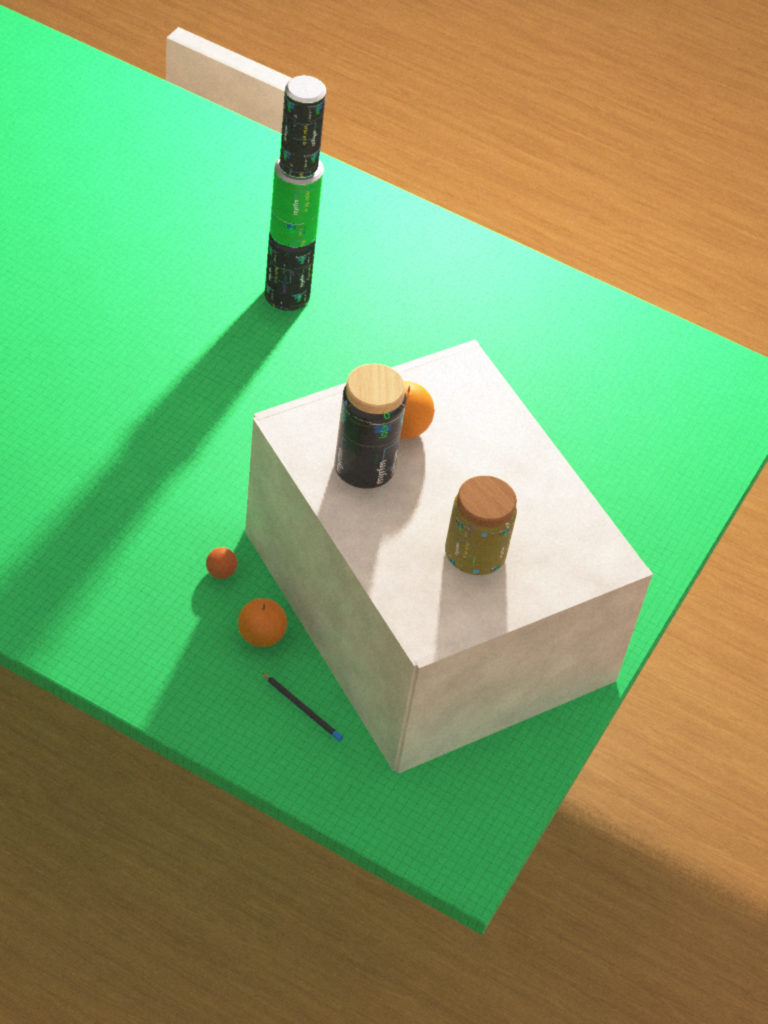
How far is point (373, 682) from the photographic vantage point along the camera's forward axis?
2.278m

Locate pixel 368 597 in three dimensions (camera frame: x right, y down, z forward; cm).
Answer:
(-1.7, 9.6, 220.2)

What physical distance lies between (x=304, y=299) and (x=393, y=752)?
765mm

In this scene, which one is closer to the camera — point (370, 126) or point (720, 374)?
point (720, 374)

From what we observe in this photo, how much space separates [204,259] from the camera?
9.283 ft

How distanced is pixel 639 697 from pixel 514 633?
1.219 metres

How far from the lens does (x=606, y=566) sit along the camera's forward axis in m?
2.261

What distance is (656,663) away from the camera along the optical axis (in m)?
3.415

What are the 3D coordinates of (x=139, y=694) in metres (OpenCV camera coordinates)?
(-0.294, 0.219, 2.348)

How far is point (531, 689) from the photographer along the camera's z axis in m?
2.326

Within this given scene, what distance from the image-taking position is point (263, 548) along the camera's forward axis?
2.476 m

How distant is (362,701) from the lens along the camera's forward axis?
2332mm

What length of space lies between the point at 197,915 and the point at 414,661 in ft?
3.406

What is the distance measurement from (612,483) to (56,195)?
934 mm

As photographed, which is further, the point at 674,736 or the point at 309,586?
the point at 674,736

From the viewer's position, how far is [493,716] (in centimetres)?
232.9
